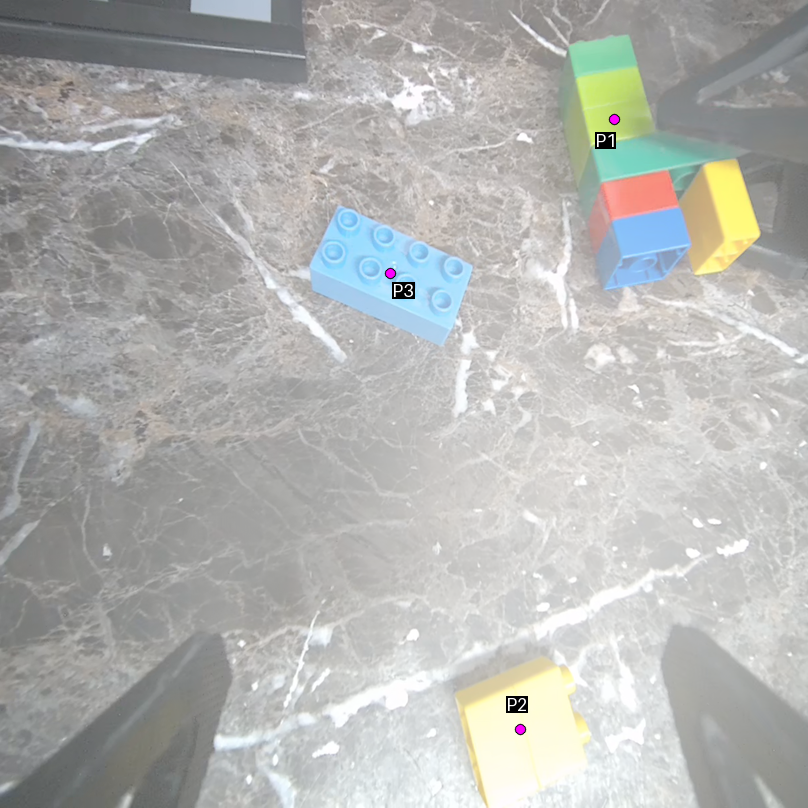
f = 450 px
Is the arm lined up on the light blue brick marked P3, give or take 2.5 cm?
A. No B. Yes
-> A
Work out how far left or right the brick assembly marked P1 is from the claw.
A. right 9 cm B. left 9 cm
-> A
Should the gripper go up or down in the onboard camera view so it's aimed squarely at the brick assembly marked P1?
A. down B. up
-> B
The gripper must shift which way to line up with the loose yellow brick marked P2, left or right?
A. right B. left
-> A
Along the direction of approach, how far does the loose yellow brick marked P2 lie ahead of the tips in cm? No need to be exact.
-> 3 cm
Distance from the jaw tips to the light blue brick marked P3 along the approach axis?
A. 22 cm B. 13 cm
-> B
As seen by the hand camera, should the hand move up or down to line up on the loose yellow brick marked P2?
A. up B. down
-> B
